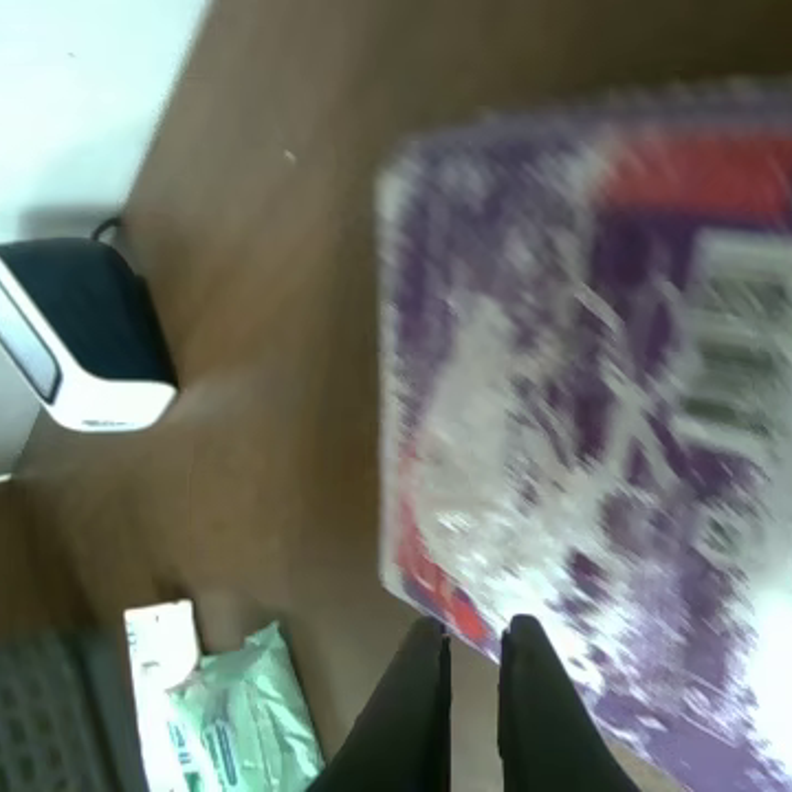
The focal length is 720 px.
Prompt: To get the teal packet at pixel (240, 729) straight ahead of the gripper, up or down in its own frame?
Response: down

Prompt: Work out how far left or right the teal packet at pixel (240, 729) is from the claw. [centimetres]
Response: 12.0 centimetres to the left

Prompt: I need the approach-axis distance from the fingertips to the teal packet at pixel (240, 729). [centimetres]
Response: roughly 19.9 centimetres

